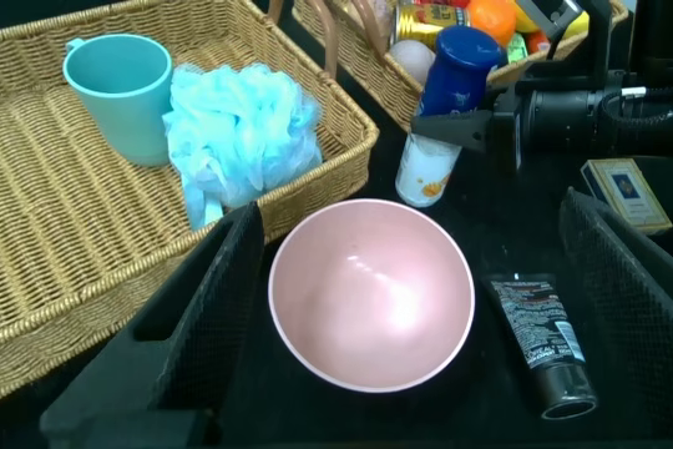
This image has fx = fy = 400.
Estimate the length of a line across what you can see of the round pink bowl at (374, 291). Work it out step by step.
Actual size ≈ 14.7 cm
Edge pixels: (300, 224), (443, 367)
Size in the image = √((443 − 300)² + (367 − 224)²) = 202 px
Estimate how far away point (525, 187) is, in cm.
45.4
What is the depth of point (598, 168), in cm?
46.6
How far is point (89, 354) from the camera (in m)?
0.302
